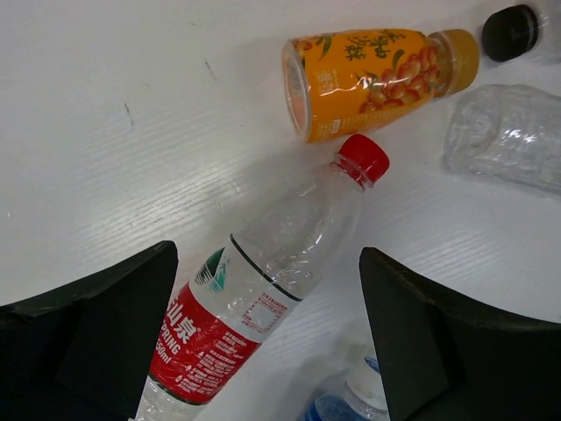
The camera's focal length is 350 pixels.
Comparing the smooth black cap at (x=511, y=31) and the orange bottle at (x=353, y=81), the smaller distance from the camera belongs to the orange bottle.
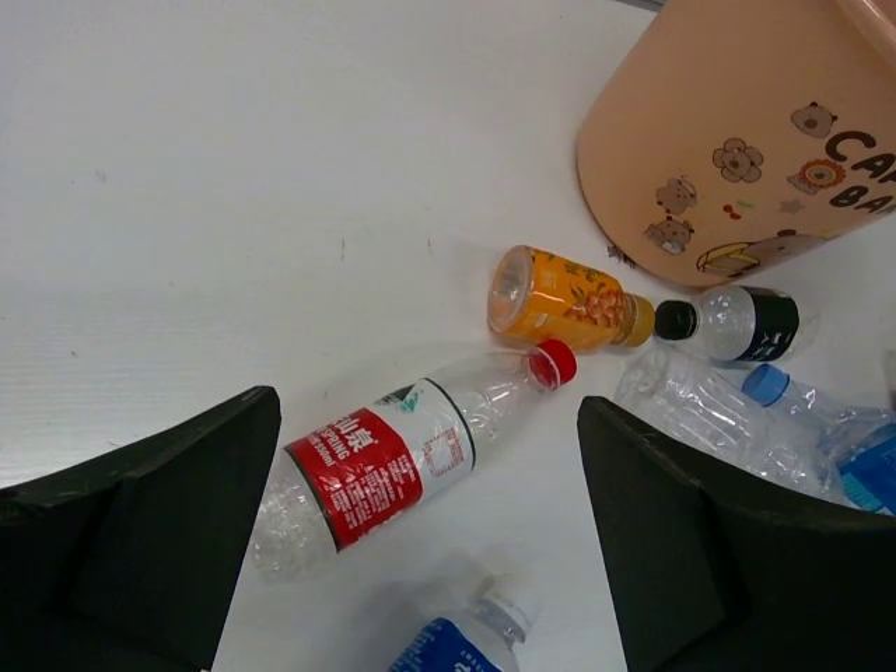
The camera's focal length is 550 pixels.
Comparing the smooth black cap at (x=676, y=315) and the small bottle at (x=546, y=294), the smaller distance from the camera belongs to the small bottle.
